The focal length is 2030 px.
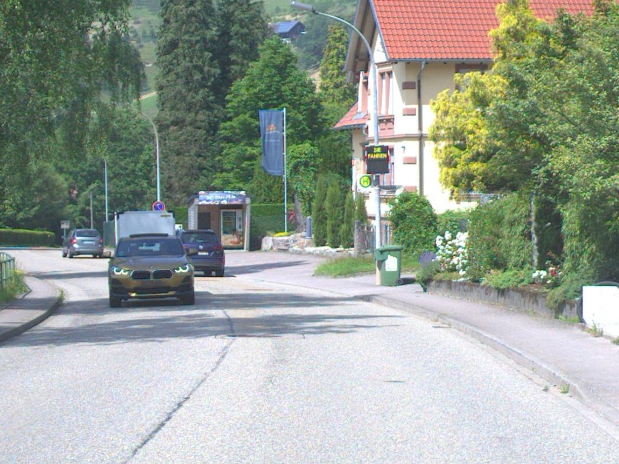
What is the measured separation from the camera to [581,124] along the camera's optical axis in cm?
3010

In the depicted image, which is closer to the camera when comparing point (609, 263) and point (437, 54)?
point (609, 263)

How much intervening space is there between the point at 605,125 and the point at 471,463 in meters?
17.1

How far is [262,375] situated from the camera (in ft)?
71.6

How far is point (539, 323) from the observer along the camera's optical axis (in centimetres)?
3079

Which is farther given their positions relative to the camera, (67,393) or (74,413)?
(67,393)

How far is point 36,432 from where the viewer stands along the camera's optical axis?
15.9 m

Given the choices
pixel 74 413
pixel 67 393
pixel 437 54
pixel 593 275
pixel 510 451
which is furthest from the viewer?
pixel 437 54

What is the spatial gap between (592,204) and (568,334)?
288cm

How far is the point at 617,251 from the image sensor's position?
3174 cm

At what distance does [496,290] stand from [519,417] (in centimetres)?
2386

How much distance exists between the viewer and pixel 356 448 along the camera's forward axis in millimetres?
14614

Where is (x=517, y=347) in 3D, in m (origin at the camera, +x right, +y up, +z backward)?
(2.75, -1.52, -26.80)

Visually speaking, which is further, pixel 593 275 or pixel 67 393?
pixel 593 275

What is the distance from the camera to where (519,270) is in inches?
1570

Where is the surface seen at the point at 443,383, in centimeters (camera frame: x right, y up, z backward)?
(136, -153, -2049)

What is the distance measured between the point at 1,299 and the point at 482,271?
34.0 ft

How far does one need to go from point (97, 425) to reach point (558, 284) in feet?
69.8

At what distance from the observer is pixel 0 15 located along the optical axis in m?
38.1

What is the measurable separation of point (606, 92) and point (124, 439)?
51.3ft

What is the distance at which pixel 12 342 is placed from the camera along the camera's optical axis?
29.4 metres

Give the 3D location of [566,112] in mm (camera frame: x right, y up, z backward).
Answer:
(3869, 1799, -30451)

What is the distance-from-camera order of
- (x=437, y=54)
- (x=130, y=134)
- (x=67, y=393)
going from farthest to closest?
(x=437, y=54)
(x=130, y=134)
(x=67, y=393)
